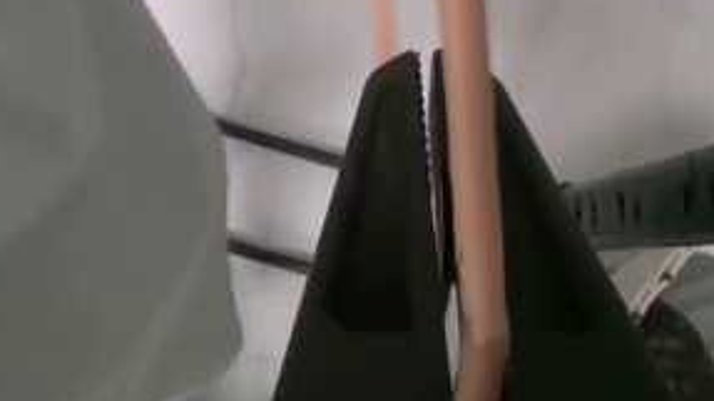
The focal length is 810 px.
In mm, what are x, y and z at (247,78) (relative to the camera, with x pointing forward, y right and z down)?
(1103, -150, -171)

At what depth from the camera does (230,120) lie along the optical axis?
3.567 feet

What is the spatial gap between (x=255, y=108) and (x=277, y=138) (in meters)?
0.052

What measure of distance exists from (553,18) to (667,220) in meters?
0.804

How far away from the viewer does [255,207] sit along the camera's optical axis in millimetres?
1088

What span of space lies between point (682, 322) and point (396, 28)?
1.732 ft

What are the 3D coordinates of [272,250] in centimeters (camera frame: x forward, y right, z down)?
(108.0, -11.1, 6.2)

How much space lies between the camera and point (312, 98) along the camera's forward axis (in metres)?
1.108

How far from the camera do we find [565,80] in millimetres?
1149

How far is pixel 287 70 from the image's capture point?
43.64 inches

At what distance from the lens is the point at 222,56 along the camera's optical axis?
1103mm

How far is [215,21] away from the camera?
1.107m

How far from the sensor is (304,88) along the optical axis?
1108 mm

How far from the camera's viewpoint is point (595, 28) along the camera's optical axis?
1.164m

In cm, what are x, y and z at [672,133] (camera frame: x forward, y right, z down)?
(115.8, 46.0, -9.9)
